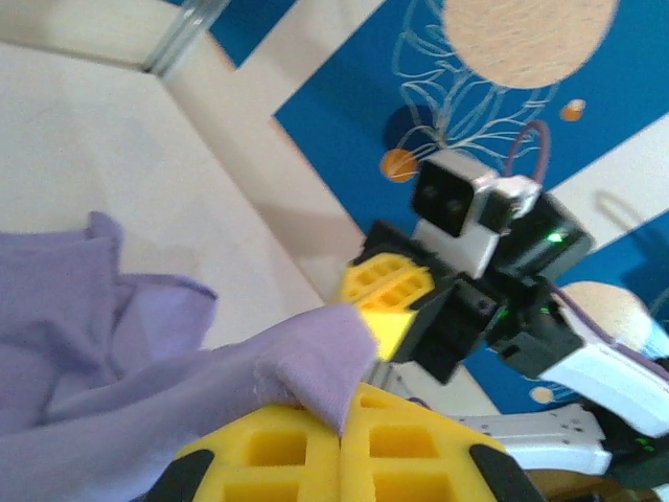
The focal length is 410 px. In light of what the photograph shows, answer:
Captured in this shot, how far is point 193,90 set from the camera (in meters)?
0.83

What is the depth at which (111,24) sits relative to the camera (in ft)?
2.22

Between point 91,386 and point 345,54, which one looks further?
point 345,54

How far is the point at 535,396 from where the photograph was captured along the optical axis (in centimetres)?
76.1

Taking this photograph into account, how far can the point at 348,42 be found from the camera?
0.71 metres

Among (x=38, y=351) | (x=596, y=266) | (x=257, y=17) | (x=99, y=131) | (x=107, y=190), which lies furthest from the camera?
(x=257, y=17)

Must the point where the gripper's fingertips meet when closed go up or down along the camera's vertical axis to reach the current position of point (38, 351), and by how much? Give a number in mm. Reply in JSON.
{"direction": "down", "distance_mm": 38}

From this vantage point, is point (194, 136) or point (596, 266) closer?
point (596, 266)

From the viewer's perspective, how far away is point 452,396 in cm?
81.5

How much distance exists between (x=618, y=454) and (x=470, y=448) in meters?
0.51

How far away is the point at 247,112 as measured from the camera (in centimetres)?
80.2

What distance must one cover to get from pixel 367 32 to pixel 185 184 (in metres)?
0.40

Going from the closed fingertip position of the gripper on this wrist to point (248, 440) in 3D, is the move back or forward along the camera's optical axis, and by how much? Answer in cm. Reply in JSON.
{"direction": "back", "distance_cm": 2.6}

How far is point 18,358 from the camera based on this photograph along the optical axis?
0.28 m

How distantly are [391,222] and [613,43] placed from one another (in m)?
0.43

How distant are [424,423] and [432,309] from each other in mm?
168

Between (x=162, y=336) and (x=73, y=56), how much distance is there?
52.9cm

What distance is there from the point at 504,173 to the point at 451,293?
49.4 centimetres

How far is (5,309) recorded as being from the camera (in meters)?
0.29

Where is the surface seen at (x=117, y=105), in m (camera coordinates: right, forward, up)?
(-0.352, 0.660, 0.235)

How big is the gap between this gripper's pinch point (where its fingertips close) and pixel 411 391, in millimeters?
804

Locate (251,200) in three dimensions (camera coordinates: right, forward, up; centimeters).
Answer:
(-17.0, 83.8, 10.2)

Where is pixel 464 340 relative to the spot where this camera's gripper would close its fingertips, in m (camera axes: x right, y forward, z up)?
(0.079, 0.162, -0.021)

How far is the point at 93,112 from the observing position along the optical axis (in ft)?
1.99

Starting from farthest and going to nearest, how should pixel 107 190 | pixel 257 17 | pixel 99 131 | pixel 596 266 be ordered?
1. pixel 257 17
2. pixel 596 266
3. pixel 99 131
4. pixel 107 190

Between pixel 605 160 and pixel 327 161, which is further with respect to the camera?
pixel 327 161

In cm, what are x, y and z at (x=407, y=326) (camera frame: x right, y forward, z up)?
(3.8, 21.9, -4.1)
